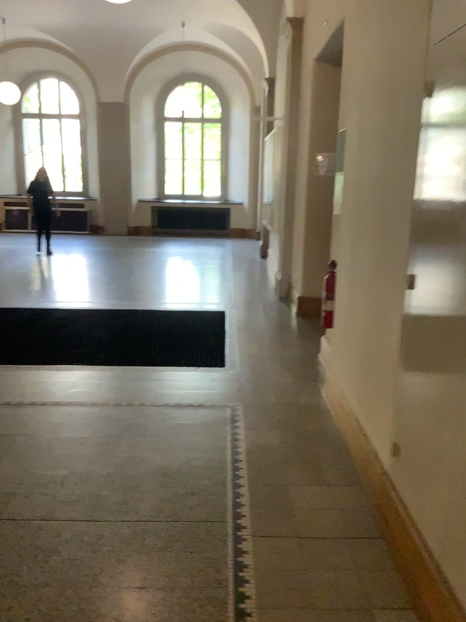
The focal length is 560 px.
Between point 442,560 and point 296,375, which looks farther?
point 296,375

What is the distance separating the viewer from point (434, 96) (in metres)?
1.83

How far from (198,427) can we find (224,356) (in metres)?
1.34

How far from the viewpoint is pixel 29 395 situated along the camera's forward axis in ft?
12.3

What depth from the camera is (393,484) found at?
2301 millimetres

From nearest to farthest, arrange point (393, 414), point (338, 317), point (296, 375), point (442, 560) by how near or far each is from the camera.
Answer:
point (442, 560)
point (393, 414)
point (338, 317)
point (296, 375)

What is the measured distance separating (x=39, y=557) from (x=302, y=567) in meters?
1.02

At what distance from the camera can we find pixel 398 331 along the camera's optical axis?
217 centimetres

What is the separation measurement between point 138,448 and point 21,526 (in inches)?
31.9

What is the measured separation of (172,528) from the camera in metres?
2.37

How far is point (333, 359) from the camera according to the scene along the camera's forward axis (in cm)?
337

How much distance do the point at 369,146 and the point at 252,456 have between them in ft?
5.66

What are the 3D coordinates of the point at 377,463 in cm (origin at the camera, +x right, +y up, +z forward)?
(65, -69, 252)

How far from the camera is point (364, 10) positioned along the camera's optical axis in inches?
115

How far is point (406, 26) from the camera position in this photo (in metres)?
2.26

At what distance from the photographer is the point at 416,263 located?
1876 millimetres

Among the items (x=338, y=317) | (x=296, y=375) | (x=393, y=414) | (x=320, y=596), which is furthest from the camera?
(x=296, y=375)

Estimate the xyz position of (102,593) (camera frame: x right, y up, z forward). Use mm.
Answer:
(-466, -1006, 2003)

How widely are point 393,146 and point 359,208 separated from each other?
56 cm

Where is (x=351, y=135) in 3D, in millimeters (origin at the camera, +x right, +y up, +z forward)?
(620, 914, 2883)

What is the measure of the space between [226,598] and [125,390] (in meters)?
2.08

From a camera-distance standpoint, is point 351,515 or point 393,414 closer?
point 393,414
